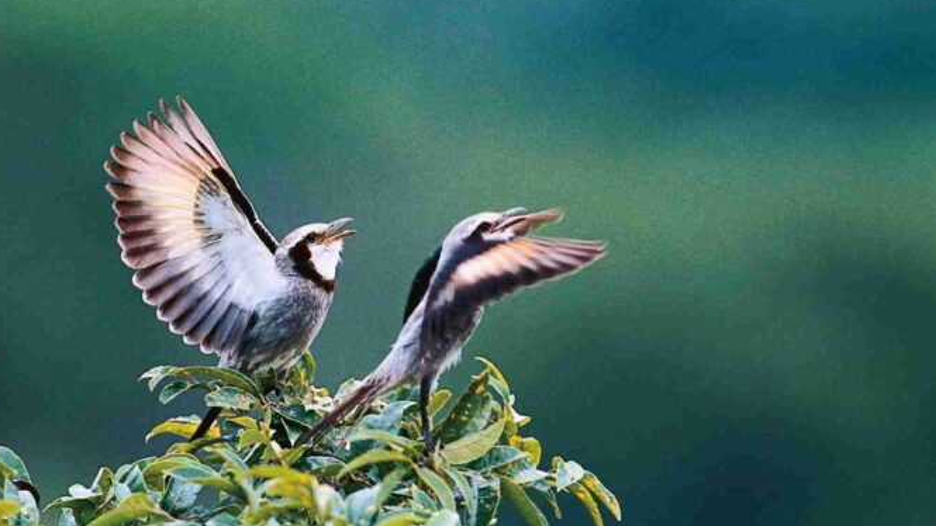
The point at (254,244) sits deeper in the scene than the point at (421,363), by 23.9 centimetres.
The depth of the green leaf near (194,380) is 98.0 centimetres.
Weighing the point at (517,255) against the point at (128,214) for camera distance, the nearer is the point at (517,255).
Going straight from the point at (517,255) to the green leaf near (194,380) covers 17.0 centimetres.
